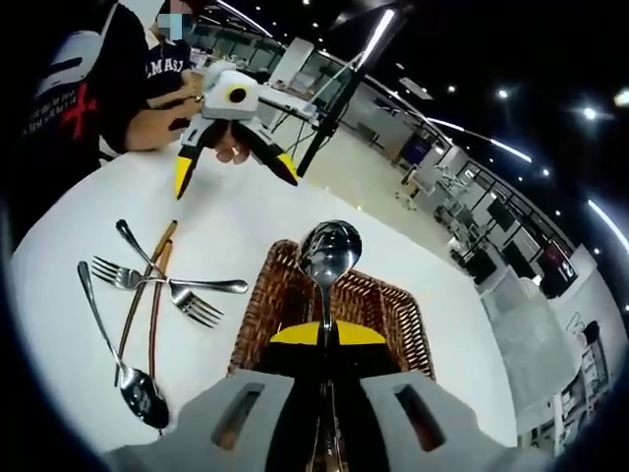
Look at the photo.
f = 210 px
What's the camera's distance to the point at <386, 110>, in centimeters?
465.3 cm

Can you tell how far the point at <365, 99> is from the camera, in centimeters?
459.1 cm

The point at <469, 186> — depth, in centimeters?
449.1 cm

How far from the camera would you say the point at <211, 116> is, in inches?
8.5 in

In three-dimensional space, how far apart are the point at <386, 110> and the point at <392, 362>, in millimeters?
5791 mm

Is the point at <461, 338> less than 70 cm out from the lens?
Yep

